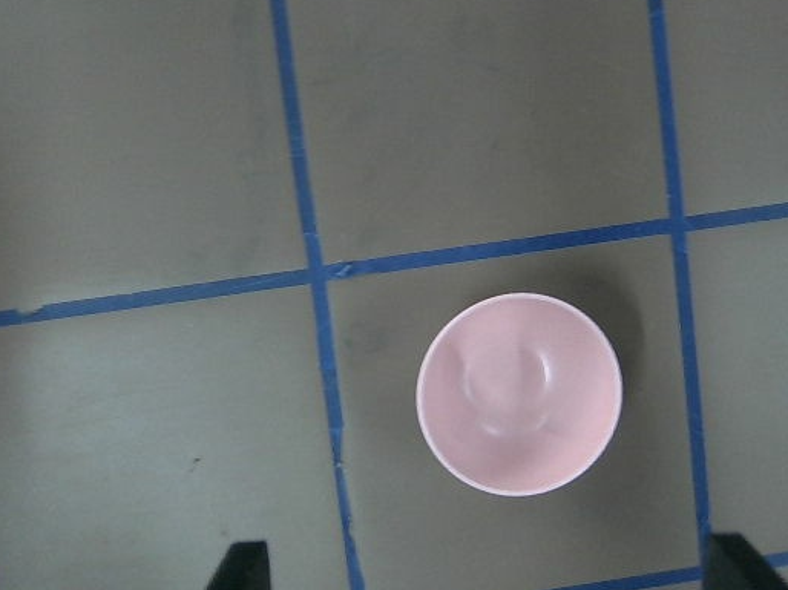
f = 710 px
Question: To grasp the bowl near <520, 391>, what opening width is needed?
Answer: 11.9 centimeters

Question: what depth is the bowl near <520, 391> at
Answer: 46.3 centimeters

